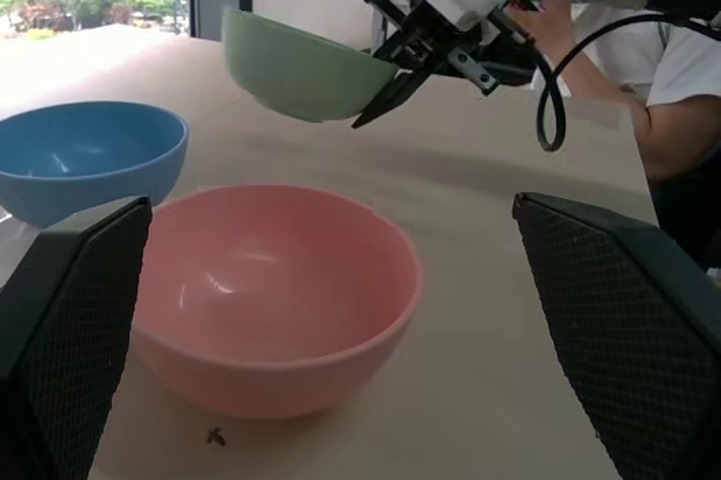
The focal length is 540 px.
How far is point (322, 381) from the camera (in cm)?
20.3
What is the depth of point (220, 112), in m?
0.581
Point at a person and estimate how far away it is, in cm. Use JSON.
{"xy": [665, 67], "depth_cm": 80.8}
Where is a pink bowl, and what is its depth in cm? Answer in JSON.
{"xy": [270, 287], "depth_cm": 30.1}
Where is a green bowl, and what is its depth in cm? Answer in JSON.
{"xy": [293, 67], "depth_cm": 36.5}
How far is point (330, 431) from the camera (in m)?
0.228
